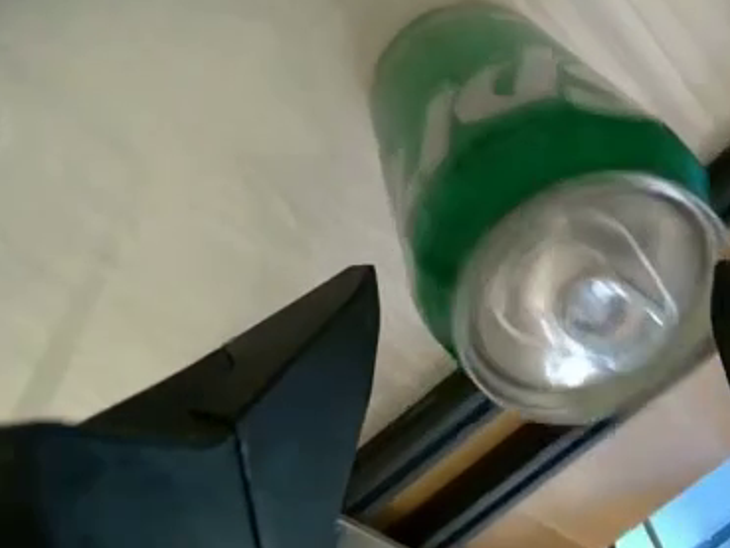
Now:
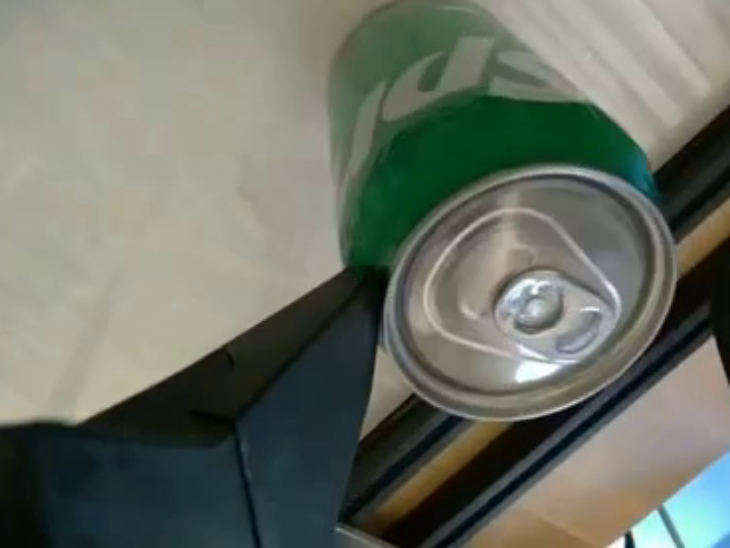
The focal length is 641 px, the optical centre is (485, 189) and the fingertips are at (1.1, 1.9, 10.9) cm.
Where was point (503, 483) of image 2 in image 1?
[506, 487]
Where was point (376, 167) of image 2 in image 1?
[456, 167]
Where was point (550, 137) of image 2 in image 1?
[620, 146]
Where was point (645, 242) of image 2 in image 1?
[701, 251]
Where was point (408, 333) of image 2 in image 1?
[475, 331]
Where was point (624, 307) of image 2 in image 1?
[677, 312]
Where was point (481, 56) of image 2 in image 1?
[550, 65]
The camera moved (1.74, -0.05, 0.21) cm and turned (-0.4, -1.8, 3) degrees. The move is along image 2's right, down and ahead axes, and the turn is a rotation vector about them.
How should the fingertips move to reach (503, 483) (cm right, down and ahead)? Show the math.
Same point in image 1: (506, 487)
Lens distortion: small
Without the rotation = (506, 487) rotated by (0.4, 1.8, -3) degrees = (542, 480)
Parallax in x = 542 - 503 = 39 px
Pixels from centre = 542 - 485 = 57 px
Depth = (focal length * move right - pixels from centre * move ahead) / parallax = (641 * 1.74 - 57 * 0.21) / 39 = (1115.34 - 11.97) / 39 = 1103.37 / 39 = 28.3 cm
Right of the camera = (x - centre x) * depth / focal length = (503 - 485) * 28.3 / 641 = 0.8 cm
Down from the camera = (y - centre y) * depth / focal length = (483 - 189) * 28.3 / 641 = 13.0 cm
Offset = (right, down, depth) - fingertips = (0.8, 13.0, 28.3) - (1.1, 1.9, 10.9) = (-0.3, 11.1, 17.4) cm
Between the fingers? no
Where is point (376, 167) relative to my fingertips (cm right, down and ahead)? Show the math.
Same point in image 1: (456, 167)
Lens distortion: small
Without the rotation = (456, 167) rotated by (0.4, 1.8, -3) degrees = (475, 164)
Parallax in x = 475 - 376 = 99 px
Pixels from centre = 475 - 485 = -10 px
Depth = (focal length * move right - pixels from centre * move ahead) / parallax = (641 * 1.74 - (-10) * 0.21) / 99 = (1115.34 - (-2.1)) / 99 = 1117.44 / 99 = 11.3 cm
Right of the camera = (x - centre x) * depth / focal length = (376 - 485) * 11.3 / 641 = -1.9 cm
Down from the camera = (y - centre y) * depth / focal length = (167 - 189) * 11.3 / 641 = -0.4 cm
Offset = (right, down, depth) - fingertips = (-1.9, -0.4, 11.3) - (1.1, 1.9, 10.9) = (-3.0, -2.3, 0.4) cm
Between the fingers? no
